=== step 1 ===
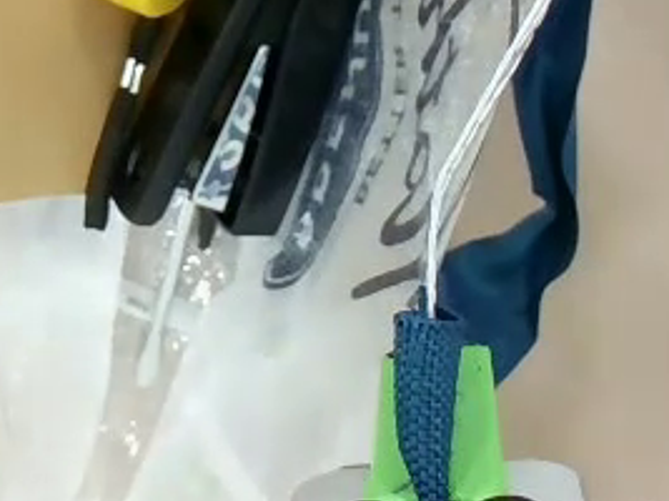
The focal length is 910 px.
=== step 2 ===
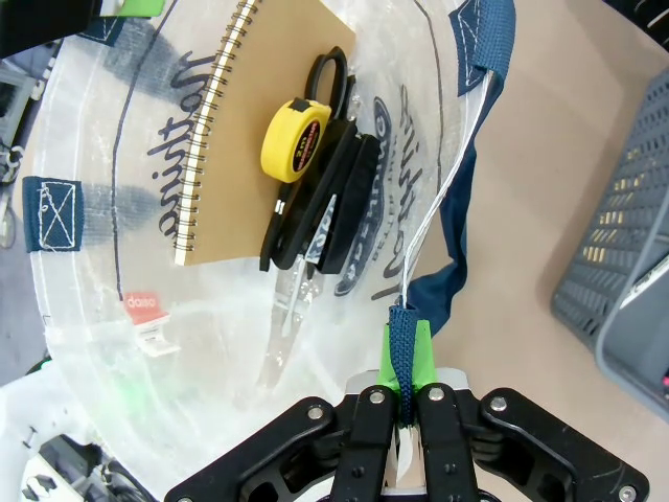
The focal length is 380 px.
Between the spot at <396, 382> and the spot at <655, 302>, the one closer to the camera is the spot at <396, 382>.
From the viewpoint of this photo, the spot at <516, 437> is 3 in away.
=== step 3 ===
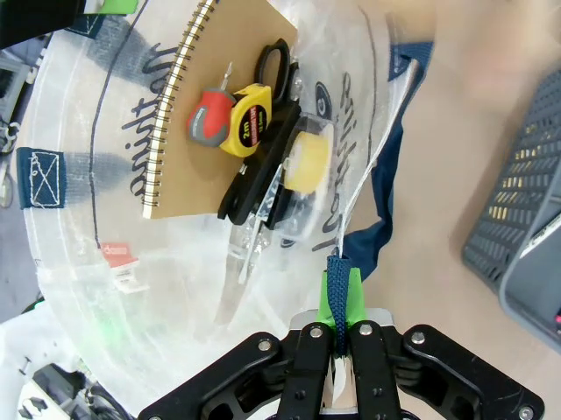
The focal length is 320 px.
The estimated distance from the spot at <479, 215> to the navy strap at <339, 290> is 11 in.
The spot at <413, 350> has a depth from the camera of 4 in.
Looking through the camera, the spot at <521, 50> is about 11 in away.
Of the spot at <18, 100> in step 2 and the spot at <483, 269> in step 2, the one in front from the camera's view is the spot at <483, 269> in step 2.
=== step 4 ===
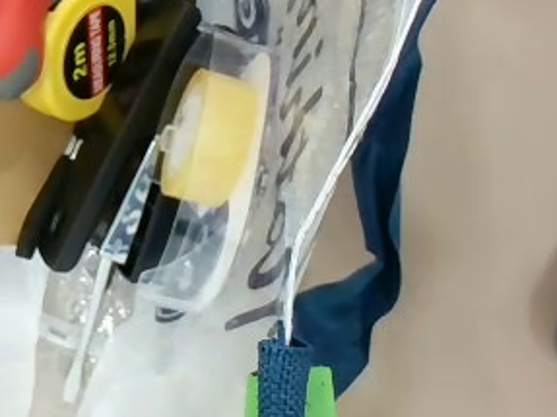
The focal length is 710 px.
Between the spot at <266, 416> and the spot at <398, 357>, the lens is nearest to the spot at <266, 416>.
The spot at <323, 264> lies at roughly 14 in from the camera.
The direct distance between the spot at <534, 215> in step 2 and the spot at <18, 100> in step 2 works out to 72 in.
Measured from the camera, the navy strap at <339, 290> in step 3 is 5 in away.
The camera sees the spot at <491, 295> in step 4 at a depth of 14 in.
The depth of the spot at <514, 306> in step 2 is 13 in.
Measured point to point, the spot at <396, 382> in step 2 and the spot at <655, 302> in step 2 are 14 in apart.
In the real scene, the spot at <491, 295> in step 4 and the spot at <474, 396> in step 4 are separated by 2 in, point to point.
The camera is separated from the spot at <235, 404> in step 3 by 4 in.
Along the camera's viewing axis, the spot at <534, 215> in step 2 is 12 in out.
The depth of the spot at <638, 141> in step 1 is 13 in.
